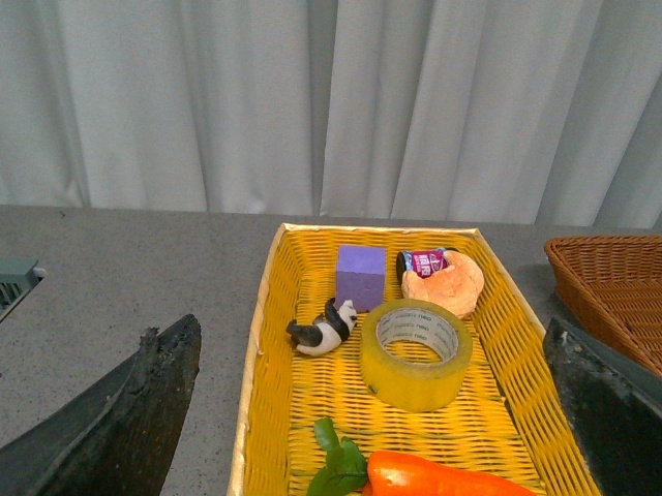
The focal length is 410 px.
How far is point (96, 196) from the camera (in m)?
0.703
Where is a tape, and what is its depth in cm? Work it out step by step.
Pixel: (410, 386)
Endpoints: (362, 337), (465, 372)
Apparent size = sqrt((465 - 362)^2 + (372 - 337)^2) = 109 px
Real size ≈ 10.0 cm
Depth = focal length * real size / apparent size = 410 * 10.0 / 109 = 37.6 cm
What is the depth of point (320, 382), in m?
0.415
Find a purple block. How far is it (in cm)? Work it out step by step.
Pixel: (362, 264)
Endpoints: (358, 310), (362, 246)
Apparent size = sqrt((362 - 358)^2 + (310 - 246)^2) = 64 px
Real size ≈ 7.8 cm
Depth = focal length * real size / apparent size = 410 * 7.8 / 64 = 50.0 cm
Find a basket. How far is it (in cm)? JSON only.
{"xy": [607, 274], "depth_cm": 58.0}
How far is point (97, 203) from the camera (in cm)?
70.9
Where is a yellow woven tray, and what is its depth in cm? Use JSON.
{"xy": [524, 444], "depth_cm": 37.0}
